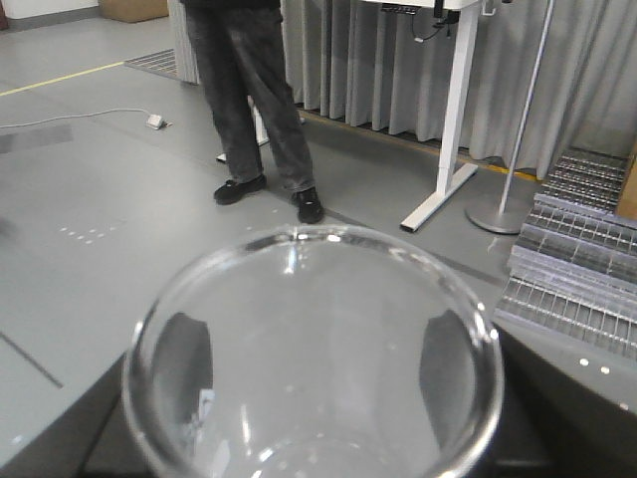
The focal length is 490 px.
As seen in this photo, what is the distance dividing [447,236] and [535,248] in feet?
1.163

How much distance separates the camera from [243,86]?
1.951m

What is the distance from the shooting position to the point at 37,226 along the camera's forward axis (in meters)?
1.994

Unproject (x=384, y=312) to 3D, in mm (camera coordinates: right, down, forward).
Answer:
(14, 19, 105)

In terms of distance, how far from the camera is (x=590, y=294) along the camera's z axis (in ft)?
5.096

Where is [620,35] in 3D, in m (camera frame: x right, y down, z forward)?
(1.194, -0.740, 1.952)

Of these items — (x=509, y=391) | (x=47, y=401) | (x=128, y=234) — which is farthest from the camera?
(x=128, y=234)

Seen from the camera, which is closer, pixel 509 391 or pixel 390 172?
pixel 509 391

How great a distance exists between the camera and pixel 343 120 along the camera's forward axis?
284.4 centimetres

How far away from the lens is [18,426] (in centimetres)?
124.2

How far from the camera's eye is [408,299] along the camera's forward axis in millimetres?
104

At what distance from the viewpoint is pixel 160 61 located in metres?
3.898

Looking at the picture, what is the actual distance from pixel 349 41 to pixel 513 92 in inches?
33.63

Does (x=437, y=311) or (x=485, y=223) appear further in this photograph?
(x=485, y=223)

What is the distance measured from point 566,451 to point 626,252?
5.770 ft

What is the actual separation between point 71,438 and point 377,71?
8.552ft

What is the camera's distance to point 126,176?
2340mm

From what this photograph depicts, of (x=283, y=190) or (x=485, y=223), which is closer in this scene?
(x=485, y=223)

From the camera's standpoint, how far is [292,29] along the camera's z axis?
275.8cm

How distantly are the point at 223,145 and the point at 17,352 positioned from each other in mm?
1054

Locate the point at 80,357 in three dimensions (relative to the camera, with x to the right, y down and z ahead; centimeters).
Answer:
(-68.5, 38.8, 143.0)

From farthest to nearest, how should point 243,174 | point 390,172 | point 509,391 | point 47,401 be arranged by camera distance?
1. point 390,172
2. point 243,174
3. point 47,401
4. point 509,391

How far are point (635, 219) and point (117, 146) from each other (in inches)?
92.79
